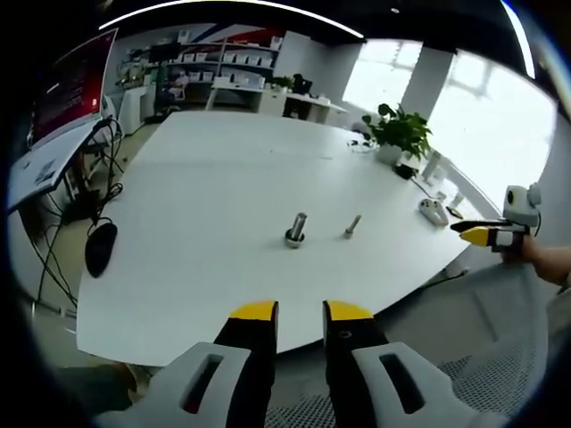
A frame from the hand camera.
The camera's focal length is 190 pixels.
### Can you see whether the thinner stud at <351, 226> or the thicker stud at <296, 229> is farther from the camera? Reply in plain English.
Farther: the thinner stud

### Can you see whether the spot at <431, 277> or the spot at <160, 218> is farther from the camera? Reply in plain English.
Farther: the spot at <431, 277>

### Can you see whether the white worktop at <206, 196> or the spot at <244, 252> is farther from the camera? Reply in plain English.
Farther: the white worktop at <206, 196>

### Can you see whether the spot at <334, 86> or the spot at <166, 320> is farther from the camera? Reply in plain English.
Farther: the spot at <334, 86>

